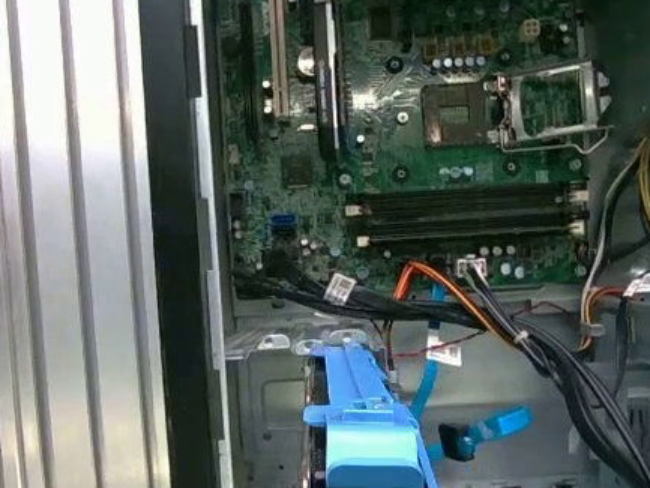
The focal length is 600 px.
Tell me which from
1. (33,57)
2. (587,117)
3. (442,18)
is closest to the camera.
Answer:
(587,117)

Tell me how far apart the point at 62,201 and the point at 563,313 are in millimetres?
371

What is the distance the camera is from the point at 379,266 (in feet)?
1.335

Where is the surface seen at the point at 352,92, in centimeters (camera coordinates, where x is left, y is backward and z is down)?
(-1.8, -41.6, -10.3)

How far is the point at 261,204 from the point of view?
0.414 meters

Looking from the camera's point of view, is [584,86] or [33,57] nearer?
[584,86]

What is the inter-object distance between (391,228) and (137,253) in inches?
7.35

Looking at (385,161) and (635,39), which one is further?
(385,161)

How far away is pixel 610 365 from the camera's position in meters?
0.359

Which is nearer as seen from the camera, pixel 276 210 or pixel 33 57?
pixel 276 210

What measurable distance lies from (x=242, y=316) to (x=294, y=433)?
92 millimetres

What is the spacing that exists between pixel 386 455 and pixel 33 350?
1.324 ft

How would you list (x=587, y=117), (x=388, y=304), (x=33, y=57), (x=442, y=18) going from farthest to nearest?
(x=33, y=57), (x=442, y=18), (x=587, y=117), (x=388, y=304)

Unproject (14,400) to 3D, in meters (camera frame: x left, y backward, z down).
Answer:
(0.235, -0.437, 0.118)

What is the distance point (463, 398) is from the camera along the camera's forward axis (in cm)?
42.3

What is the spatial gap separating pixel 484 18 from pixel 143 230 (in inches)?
11.08

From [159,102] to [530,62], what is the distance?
10.51 inches

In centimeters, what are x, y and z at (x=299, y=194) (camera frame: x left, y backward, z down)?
(1.8, -41.5, -3.4)

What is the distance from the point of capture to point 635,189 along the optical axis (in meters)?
0.414

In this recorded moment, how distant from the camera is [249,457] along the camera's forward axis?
0.419m

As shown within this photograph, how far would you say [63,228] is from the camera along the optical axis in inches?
17.33

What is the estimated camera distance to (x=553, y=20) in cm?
41.4

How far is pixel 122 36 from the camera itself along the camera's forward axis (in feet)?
1.461
